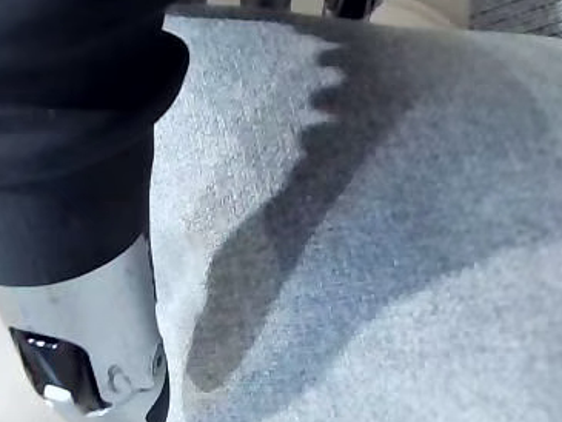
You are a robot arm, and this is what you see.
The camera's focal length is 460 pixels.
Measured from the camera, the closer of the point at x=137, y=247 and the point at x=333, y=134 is the point at x=137, y=247.
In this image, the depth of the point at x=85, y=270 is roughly 6 centimetres.
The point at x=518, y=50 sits 14 centimetres from the camera.
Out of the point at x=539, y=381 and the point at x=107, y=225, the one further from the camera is the point at x=539, y=381.
